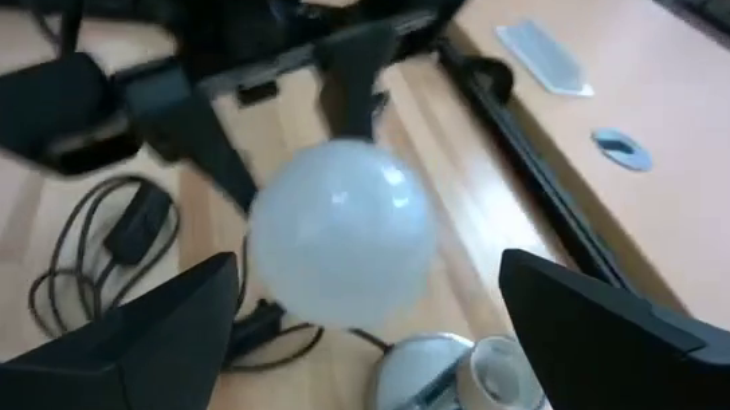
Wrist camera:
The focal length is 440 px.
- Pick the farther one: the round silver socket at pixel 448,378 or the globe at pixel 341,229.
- the round silver socket
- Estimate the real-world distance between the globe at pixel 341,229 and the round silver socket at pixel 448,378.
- 15.0 cm
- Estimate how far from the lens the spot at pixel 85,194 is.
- 29.8 cm
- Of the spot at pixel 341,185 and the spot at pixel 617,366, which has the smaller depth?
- the spot at pixel 617,366
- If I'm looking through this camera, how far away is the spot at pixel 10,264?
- 25.5 cm
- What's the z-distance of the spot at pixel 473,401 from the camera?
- 21.5 cm
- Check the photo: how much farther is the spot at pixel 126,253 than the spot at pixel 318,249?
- 14.1 cm
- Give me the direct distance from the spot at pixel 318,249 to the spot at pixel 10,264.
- 24.3 cm
